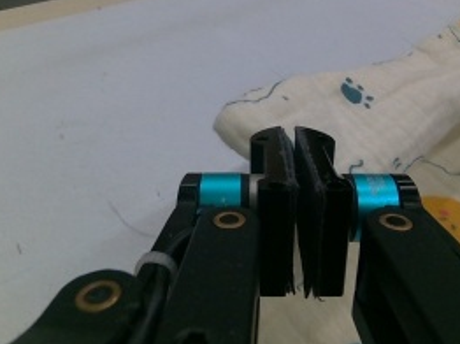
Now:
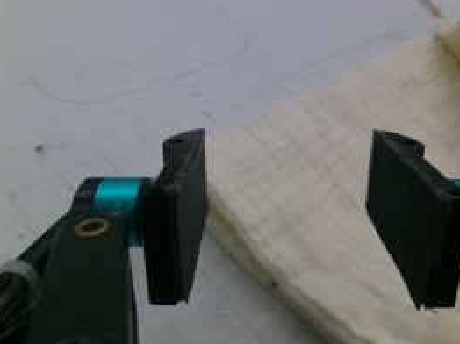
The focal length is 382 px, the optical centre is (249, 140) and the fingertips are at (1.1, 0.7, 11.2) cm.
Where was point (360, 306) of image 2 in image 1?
out of view
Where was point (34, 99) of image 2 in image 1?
[116, 235]
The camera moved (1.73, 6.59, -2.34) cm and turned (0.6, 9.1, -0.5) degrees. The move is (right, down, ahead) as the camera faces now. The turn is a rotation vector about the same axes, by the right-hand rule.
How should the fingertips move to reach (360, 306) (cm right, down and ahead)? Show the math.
In image 1: out of view, so can't triangulate
Depth ≈ 14.6 cm
Right of the camera = (x − centre x) × depth ÷ focal length = (360 − 249) × 14.6 ÷ 382 = 4.2 cm
Down from the camera = (y − centre y) × depth ÷ focal length = (306 − 140) × 14.6 ÷ 382 = 6.3 cm
Offset = (right, down, depth) − fingertips = (4.2, 6.3, 14.6) − (1.1, 0.7, 11.2) = (3.1, 5.6, 3.4) cm
If I closed now, would that point be between the fingertips? no
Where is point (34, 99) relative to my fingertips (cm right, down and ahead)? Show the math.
In image 1: (116, 235)
Lens distortion: small
Without the rotation = (116, 235) rotated by (-0.6, -9.1, 0.5) degrees = (42, 245)
Parallax in y = 245 − 99 = 146 px
Pixels from centre = 245 − 140 = 105 px
Depth = (focal length × move down − pixels from centre × move ahead) ÷ parallax = (382 × 6.59 − 105 × (-2.34)) ÷ 146 = (2517.38 − (-245.7)) ÷ 146 = 2763.08 ÷ 146 = 18.9 cm
Right of the camera = (x − centre x) × depth ÷ focal length = (34 − 249) × 18.9 ÷ 382 = -10.6 cm
Down from the camera = (y − centre y) × depth ÷ focal length = (99 − 140) × 18.9 ÷ 382 = -2.0 cm
Offset = (right, down, depth) − fingertips = (-10.6, -2.0, 18.9) − (1.1, 0.7, 11.2) = (-11.7, -2.7, 7.7) cm
If I closed now, would that point be between the fingertips? no
